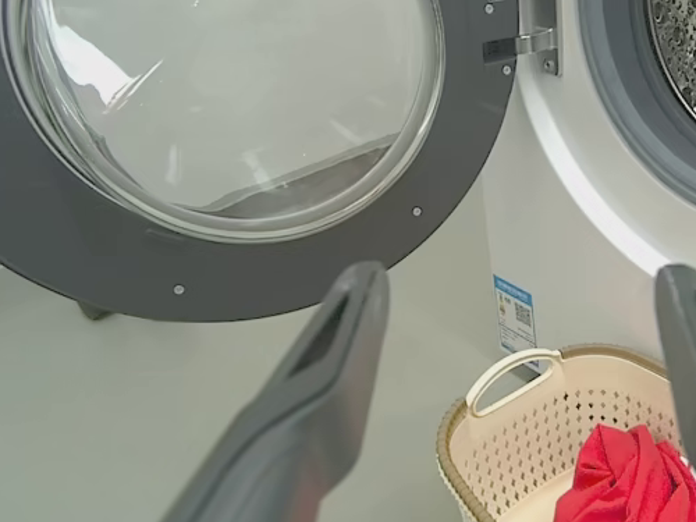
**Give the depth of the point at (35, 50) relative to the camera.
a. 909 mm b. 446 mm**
b. 446 mm

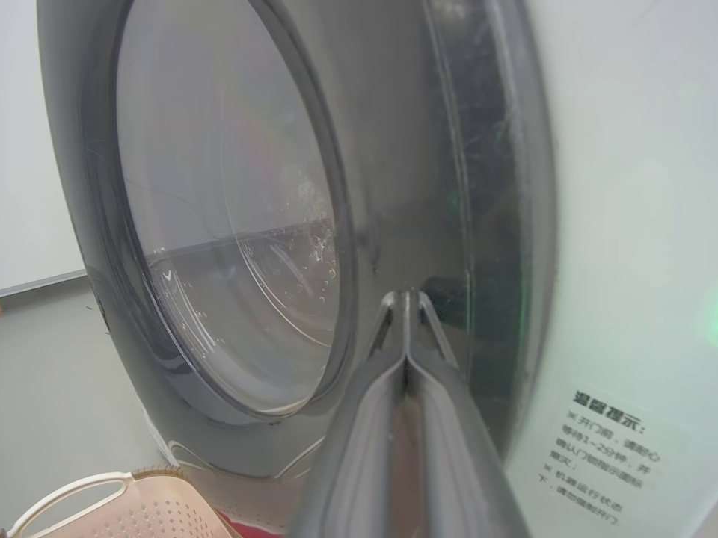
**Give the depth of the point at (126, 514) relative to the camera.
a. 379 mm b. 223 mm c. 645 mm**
a. 379 mm

